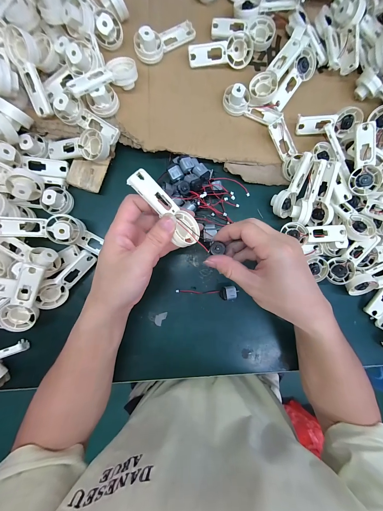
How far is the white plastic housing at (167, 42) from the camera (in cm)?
31.0
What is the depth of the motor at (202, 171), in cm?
32.1
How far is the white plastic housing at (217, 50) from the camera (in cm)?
32.3
